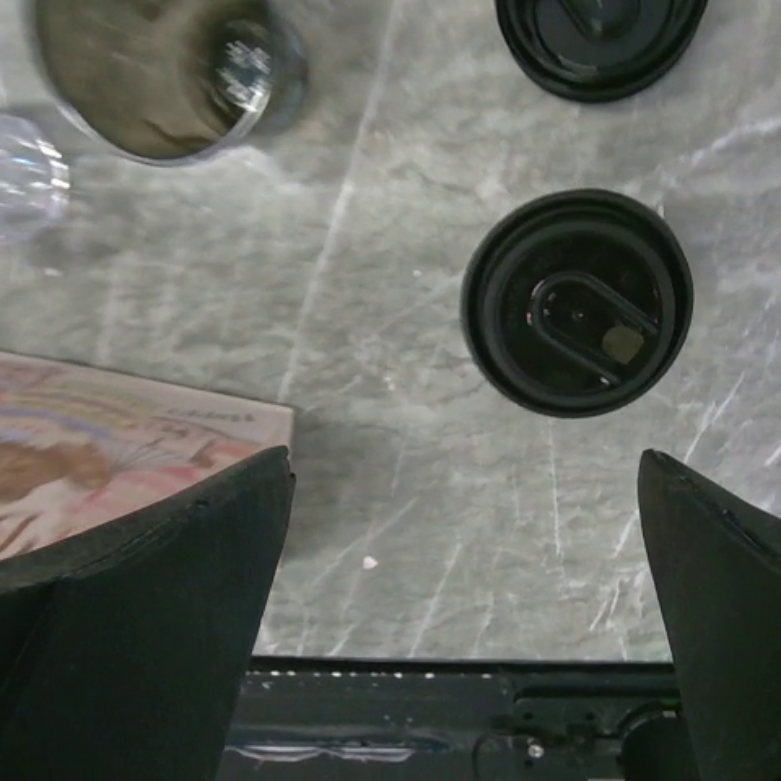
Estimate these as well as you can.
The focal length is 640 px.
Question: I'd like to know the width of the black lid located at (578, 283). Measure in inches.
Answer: Looks like 3.4in.

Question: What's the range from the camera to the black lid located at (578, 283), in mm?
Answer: Approximately 232mm.

